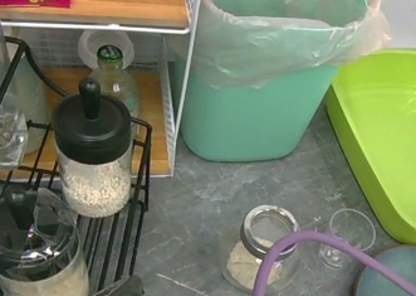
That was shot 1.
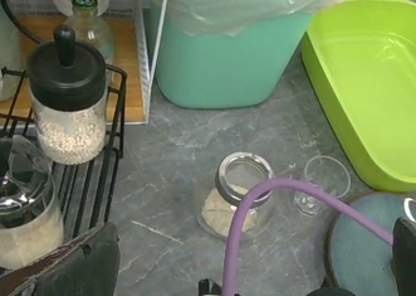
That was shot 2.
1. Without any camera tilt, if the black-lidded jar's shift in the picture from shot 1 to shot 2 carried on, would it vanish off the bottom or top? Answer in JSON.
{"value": "top"}
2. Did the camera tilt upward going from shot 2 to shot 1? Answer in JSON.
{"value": "yes"}
